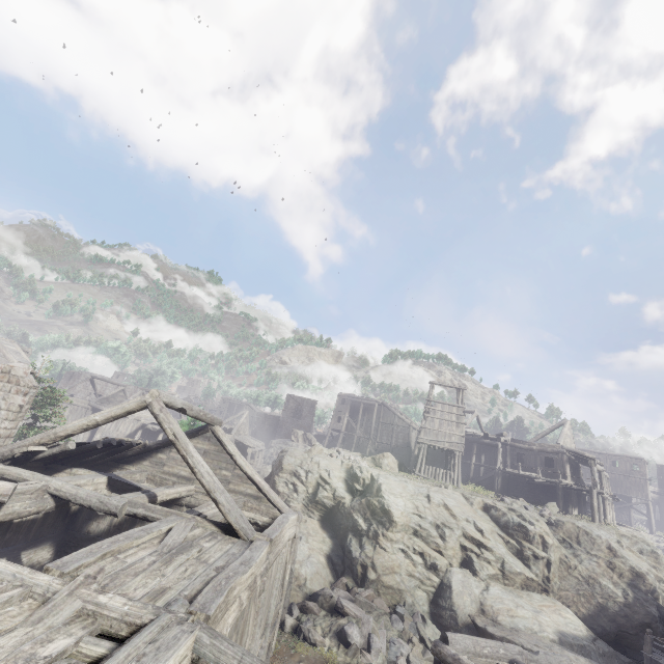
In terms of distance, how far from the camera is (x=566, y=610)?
1819 cm

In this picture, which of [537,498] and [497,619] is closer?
[497,619]

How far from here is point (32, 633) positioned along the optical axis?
419 cm

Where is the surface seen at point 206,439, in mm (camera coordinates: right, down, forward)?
(-5525, 4745, 14672)

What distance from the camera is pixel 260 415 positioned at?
64812mm

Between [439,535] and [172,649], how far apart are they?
60.7ft

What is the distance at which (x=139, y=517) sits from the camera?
9578 millimetres

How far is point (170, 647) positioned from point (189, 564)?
2.86m

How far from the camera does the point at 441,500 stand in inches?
817

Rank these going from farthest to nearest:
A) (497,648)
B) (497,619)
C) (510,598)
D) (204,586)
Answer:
(510,598) → (497,619) → (497,648) → (204,586)

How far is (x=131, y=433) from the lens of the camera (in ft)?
121

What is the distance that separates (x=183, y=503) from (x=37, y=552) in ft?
17.7

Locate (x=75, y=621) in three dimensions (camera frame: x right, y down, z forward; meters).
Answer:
(-3.49, 3.94, 4.52)

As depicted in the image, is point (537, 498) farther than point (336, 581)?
Yes

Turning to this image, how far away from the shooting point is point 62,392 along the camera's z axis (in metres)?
19.6

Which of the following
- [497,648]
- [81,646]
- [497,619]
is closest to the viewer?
[81,646]

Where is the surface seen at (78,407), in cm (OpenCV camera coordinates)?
(-2868, 850, 3753)

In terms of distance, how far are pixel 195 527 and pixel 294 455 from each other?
52.8ft

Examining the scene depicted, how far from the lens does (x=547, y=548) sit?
19.1m

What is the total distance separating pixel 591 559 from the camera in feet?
64.3

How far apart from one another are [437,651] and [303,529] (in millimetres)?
12155

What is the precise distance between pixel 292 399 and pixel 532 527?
160 ft

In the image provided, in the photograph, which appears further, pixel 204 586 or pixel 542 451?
pixel 542 451
